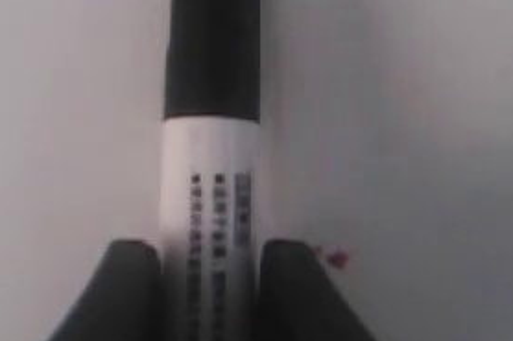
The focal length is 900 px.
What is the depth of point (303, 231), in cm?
14.8
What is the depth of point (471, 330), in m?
0.146
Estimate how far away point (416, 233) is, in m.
0.149
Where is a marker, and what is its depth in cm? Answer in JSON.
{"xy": [211, 83], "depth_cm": 11.3}
